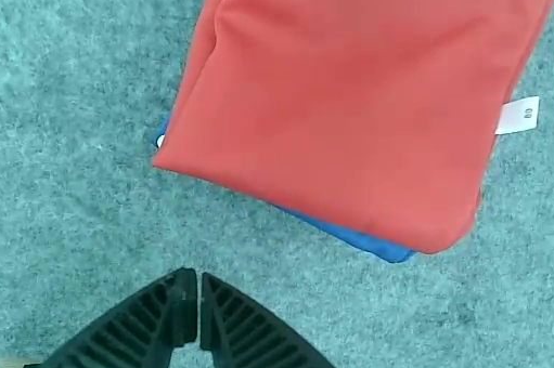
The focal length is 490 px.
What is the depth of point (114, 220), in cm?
25.8
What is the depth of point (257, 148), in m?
0.214
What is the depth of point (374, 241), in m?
0.248
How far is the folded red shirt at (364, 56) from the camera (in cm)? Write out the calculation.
Actual span: about 14.0 cm
Opposite edges: (205, 2), (503, 104)
Span in the image = sqrt((503 - 205)^2 + (104 - 2)^2) = 315 px
Distance = focal length * actual span / span in the image = 490 * 14.0 / 315 = 21.8 cm
